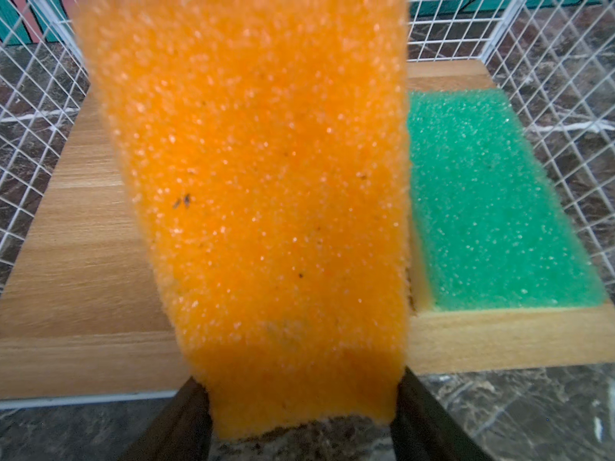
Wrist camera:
Does a leftward translation of the gripper move it away from the green sponge near (505, 255)? yes
Which side of the image would the green sponge near (505, 255) move toward on its way to the orange foam sponge near (251, 97), the left or the right? left
is the green sponge near (505, 255) farther from the camera than the orange foam sponge near (251, 97) or closer? one word please farther
If someone dragged the orange foam sponge near (251, 97) to the bottom board near (80, 337), would that drag bring the object closer to the camera or farther from it? farther
Which horizontal direction in the frame leads the bottom board near (80, 337) to the orange foam sponge near (251, 97)? right
